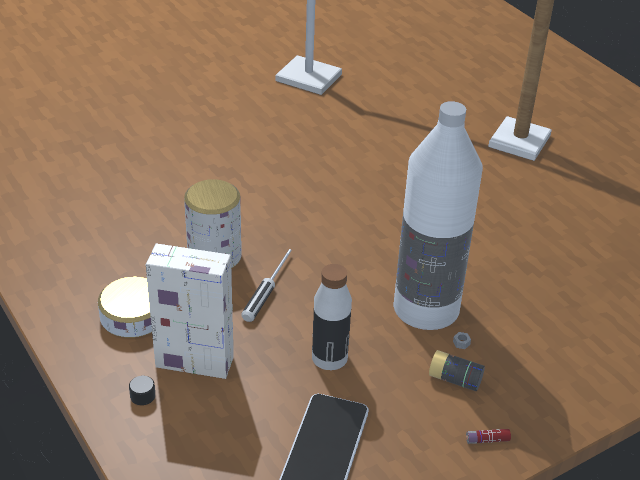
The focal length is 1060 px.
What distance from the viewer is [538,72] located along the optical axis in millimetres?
1616

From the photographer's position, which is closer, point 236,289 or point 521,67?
point 236,289

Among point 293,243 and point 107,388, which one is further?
point 293,243

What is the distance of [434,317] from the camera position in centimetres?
135.7

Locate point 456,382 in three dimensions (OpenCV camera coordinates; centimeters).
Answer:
(16.6, 17.3, 128.4)

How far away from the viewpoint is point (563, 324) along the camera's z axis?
1.387 metres

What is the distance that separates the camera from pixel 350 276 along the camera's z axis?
4.745ft

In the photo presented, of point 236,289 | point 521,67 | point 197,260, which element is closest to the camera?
point 197,260

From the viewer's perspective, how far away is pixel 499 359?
4.379ft

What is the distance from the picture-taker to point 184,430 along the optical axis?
4.036 feet

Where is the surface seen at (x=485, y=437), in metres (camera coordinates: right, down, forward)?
(0.191, 0.228, 1.222)

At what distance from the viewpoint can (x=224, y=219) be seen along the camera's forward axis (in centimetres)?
138.3

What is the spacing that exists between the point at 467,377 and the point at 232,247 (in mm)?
366

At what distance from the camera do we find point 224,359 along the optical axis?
1.272 metres

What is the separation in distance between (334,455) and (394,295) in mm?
276

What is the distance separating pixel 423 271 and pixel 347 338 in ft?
0.415

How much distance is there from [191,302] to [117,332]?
0.534 feet

